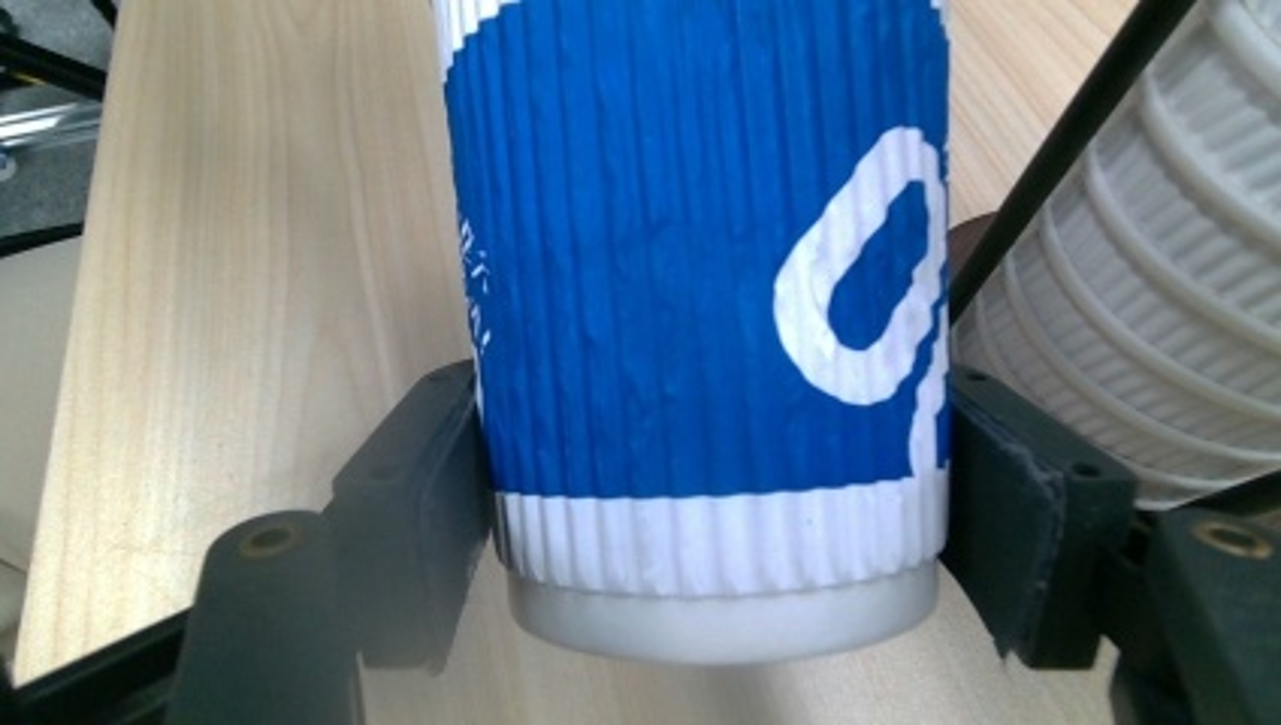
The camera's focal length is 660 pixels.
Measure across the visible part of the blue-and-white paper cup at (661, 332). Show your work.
Actual span ≈ 4.8 cm
Edge pixels: (472, 332), (947, 332)
Apparent span = 947 - 472 = 475 px
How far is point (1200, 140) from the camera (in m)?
0.096
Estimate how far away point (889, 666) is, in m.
0.145
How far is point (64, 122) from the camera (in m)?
1.055
